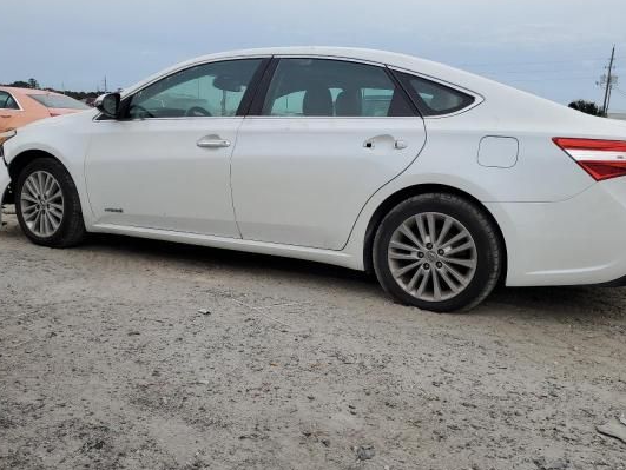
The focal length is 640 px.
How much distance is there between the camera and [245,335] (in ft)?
11.5

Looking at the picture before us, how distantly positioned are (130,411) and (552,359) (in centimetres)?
214

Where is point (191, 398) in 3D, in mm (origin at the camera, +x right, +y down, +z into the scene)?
(-528, 714, 2775)

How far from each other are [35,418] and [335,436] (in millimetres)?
1202

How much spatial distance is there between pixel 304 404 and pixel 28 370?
51.6 inches

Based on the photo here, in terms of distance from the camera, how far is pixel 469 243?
12.5 ft

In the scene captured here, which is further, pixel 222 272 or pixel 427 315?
pixel 222 272

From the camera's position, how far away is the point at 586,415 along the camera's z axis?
2727 millimetres

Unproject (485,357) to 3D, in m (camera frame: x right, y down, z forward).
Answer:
(0.91, 0.65, 3.33)

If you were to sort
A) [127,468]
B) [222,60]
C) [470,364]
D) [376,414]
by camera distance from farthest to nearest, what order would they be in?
[222,60], [470,364], [376,414], [127,468]

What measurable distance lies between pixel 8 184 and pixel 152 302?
2359 millimetres

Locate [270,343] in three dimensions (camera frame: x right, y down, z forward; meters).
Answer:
(-0.23, 0.58, 3.41)

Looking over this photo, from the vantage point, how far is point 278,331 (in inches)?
141

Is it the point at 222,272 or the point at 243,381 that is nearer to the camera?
the point at 243,381

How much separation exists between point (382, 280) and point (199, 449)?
2008mm

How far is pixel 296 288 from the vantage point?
4473 millimetres

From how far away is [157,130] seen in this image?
15.9 ft

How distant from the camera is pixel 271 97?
4.54 metres

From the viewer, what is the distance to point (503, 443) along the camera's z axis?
2.48 m

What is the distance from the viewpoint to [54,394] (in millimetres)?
2771

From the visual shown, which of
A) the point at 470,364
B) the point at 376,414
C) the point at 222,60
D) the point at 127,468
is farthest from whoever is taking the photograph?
the point at 222,60

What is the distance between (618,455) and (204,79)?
3.71 m

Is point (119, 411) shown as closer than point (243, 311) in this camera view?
Yes
